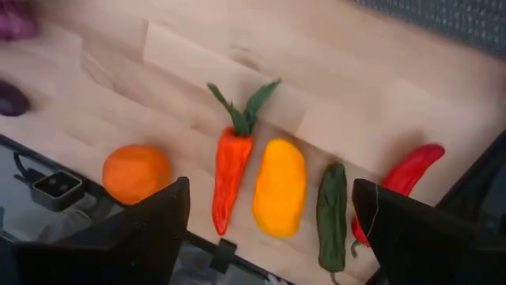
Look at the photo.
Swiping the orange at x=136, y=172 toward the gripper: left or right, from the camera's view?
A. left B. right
B
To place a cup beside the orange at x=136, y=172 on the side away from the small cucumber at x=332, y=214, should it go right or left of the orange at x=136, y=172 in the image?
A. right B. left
B
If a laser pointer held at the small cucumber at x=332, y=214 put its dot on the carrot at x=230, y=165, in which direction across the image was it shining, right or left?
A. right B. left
B
